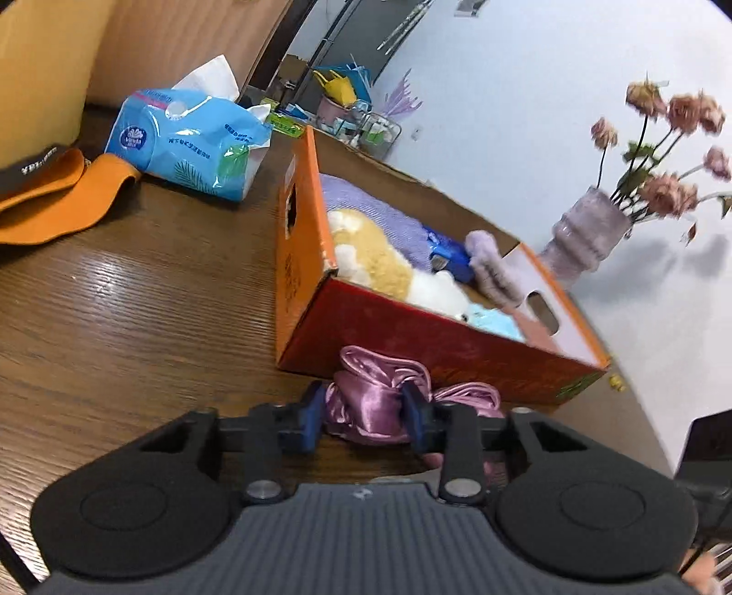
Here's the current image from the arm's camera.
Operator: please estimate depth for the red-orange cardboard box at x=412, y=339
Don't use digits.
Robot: seventeen centimetres
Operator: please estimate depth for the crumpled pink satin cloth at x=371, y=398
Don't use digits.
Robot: fifteen centimetres
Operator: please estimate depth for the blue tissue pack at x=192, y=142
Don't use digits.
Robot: twenty-one centimetres
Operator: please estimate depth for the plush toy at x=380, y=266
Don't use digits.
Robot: nineteen centimetres
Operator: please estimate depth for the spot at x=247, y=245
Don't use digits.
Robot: twenty-three centimetres
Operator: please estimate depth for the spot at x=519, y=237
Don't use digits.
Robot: one hundred one centimetres
